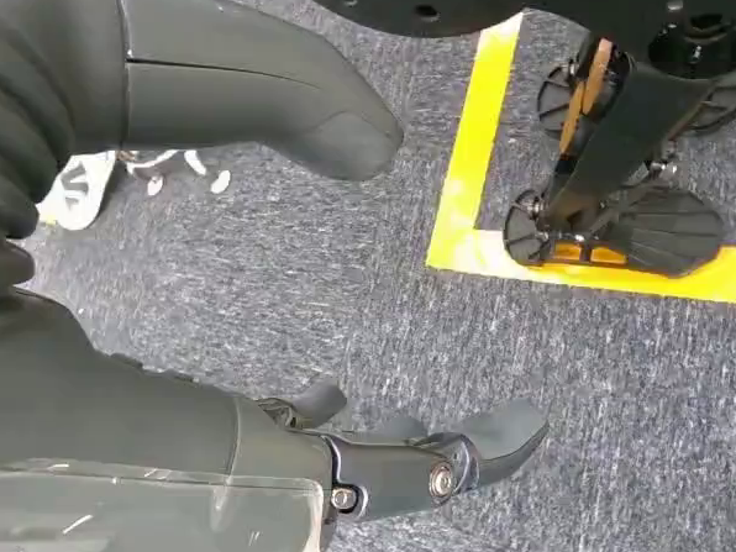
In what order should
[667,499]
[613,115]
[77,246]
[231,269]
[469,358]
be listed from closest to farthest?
[613,115]
[667,499]
[469,358]
[231,269]
[77,246]

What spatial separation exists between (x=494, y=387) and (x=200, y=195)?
61.2 cm

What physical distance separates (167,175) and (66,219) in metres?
0.290

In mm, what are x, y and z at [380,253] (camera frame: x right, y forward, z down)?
(18, 712, -29)

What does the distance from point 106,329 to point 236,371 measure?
1.089ft

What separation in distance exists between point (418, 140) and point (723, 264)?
0.402 m

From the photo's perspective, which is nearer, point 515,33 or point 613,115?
point 613,115

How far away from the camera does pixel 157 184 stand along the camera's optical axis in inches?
39.75

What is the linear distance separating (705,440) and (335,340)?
43.5cm

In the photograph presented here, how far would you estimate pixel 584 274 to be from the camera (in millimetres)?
562

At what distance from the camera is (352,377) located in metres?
0.684

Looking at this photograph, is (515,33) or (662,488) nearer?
(662,488)

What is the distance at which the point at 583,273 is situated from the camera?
564 mm

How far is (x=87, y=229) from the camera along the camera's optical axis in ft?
3.591

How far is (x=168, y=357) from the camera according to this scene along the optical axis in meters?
0.872

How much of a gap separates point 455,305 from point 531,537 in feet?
0.857

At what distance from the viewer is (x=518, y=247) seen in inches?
23.51

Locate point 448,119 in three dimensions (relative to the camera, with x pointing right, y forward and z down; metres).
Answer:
(0.109, 0.714, -0.210)

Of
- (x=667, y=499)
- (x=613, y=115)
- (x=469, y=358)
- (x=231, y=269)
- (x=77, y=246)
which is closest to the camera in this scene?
(x=613, y=115)

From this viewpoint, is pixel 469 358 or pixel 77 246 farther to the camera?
pixel 77 246

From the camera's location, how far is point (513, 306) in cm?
59.6

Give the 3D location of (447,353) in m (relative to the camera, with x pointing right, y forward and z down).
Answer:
(0.094, 0.624, 0.092)

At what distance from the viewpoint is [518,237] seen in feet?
1.967
